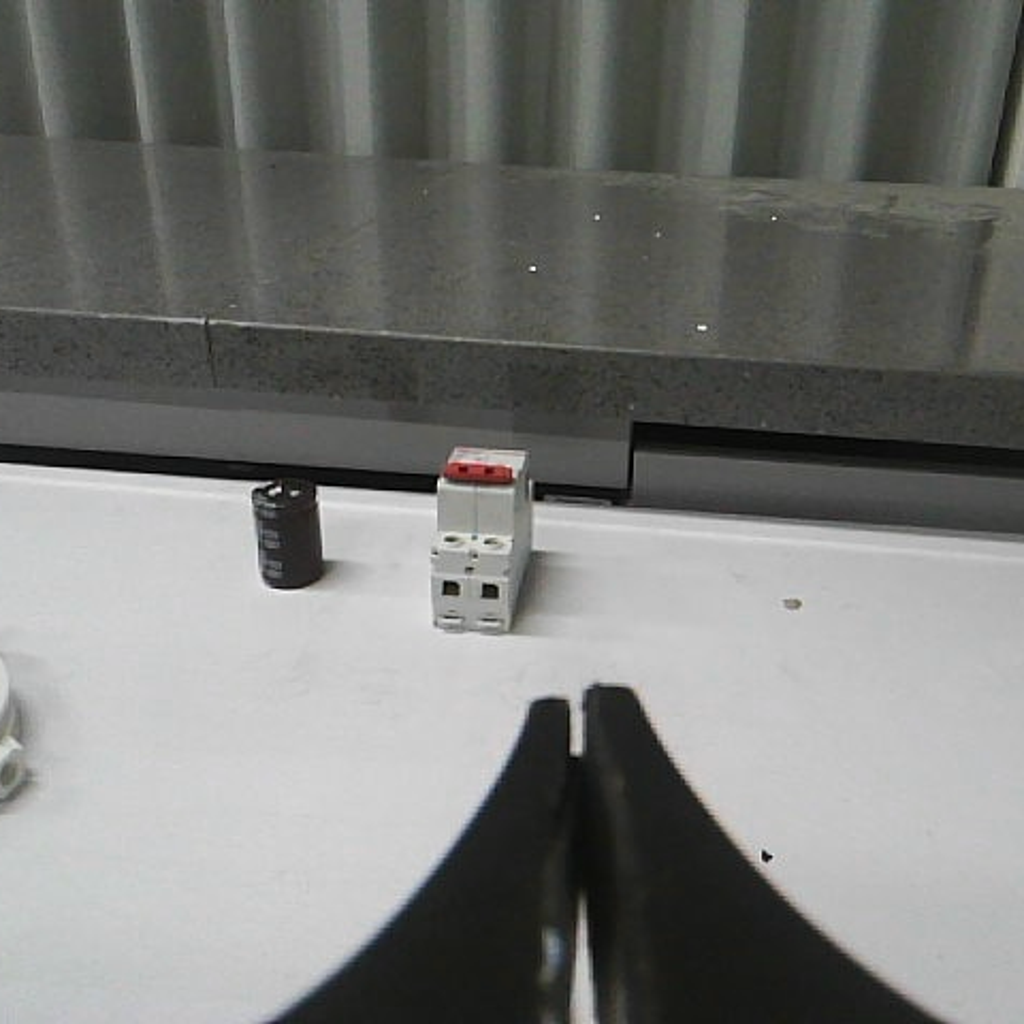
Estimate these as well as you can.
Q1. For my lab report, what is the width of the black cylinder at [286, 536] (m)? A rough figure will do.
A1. I'd estimate 0.03 m.

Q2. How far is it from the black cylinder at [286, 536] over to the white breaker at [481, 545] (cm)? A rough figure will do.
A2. About 10 cm apart.

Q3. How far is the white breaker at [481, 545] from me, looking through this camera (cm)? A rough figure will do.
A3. Somewhere near 46 cm.

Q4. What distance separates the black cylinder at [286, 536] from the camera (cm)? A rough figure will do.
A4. About 49 cm.

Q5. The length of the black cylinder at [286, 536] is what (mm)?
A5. I'd say 52 mm.

